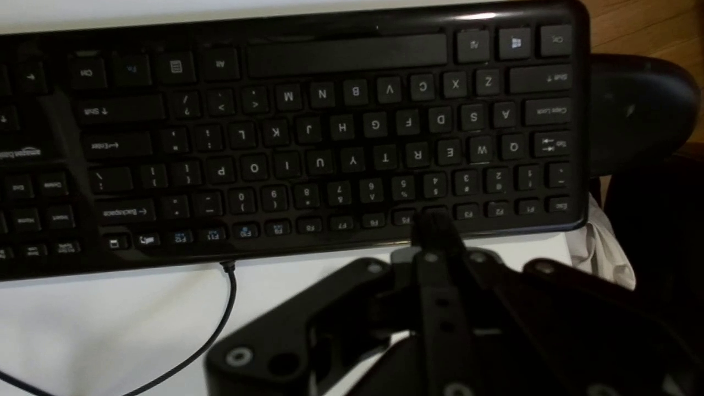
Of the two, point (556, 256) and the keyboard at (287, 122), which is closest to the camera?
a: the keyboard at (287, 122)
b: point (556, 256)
a
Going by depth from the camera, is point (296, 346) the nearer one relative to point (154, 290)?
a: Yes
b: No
a
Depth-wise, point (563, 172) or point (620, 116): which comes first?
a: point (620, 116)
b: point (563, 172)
b
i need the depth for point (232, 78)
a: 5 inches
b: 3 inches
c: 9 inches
c
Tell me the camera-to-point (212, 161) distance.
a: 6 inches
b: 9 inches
b
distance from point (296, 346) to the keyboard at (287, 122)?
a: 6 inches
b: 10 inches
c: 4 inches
a
